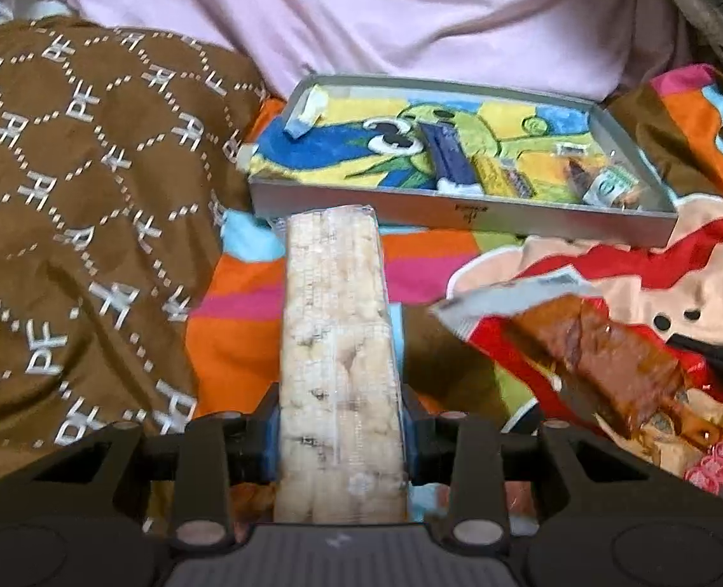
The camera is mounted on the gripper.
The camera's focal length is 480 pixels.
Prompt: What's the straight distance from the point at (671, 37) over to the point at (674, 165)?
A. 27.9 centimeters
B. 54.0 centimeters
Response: A

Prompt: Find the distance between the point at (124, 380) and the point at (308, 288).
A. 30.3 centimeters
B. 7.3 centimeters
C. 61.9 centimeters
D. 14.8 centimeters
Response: D

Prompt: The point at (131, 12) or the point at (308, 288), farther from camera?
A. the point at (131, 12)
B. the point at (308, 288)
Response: A

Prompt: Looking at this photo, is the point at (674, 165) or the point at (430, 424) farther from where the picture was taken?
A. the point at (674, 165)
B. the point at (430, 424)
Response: A

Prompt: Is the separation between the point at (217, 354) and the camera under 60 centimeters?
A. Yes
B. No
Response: A

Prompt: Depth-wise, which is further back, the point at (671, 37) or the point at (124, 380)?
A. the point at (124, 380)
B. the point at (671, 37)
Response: B

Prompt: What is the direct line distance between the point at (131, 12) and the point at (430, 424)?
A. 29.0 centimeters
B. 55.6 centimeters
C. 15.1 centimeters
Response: B

